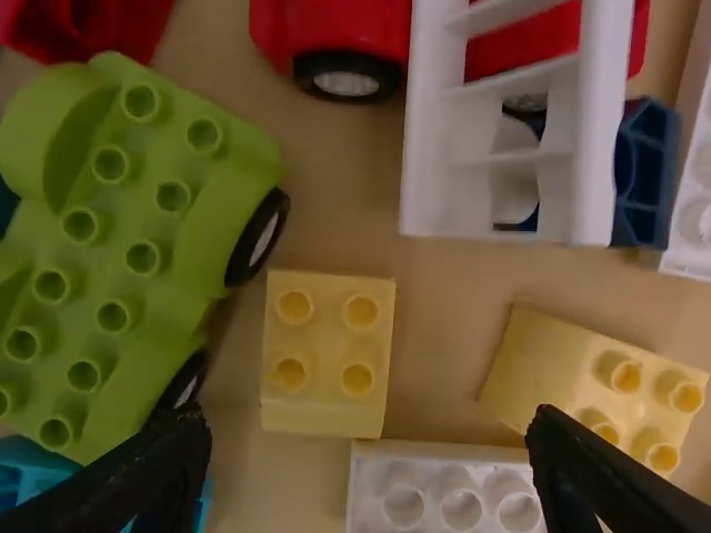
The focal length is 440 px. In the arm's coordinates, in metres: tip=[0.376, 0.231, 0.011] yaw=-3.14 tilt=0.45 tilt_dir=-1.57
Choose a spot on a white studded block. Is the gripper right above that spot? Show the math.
White studded block: at (444, 495)
Spot straight below the gripper: (367, 406)
Gap right in the picture ≈ 0.021 m
Gap up in the picture ≈ -0.028 m
Picture right, in the arm's axes = (cos(yaw), sin(yaw)) = (cos(-3.14), sin(-3.14)) = (-1.000, -0.002)
Picture up, in the arm's axes = (-sin(yaw), cos(yaw)) = (0.002, -1.000)
Move = gap right × picture right + gap up × picture up = 0.021 × (-1.000, -0.002) + (-0.028) × (0.002, -1.000) = (-0.021, 0.028) m
Goal = tip + move = (0.376, 0.231) + (-0.021, 0.028) = (0.355, 0.259) m
Distance to move = √((-0.021)² + 0.028²) = 0.035 m
Lined up (within 0.02 m)? 0.035 ≥ 0.02, so no
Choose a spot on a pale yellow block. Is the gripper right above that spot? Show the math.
Pale yellow block: at (328, 354)
Spot straight below the gripper: (367, 406)
Gap right in the picture ≈ -0.010 m
Gap up in the picture ≈ 0.013 m
Picture right, in the arm's axes = (cos(yaw), sin(yaw)) = (cos(-3.14), sin(-3.14)) = (-1.000, -0.002)
Picture up, in the arm's axes = (-sin(yaw), cos(yaw)) = (0.002, -1.000)
Move = gap right × picture right + gap up × picture up = -0.010 × (-1.000, -0.002) + 0.013 × (0.002, -1.000) = (0.010, -0.013) m
Goal = tip + move = (0.376, 0.231) + (0.010, -0.013) = (0.386, 0.218) m
Distance to move = √(0.010² + (-0.013)²) = 0.016 m
Lined up (within 0.02 m)? 0.016 < 0.02, so yes
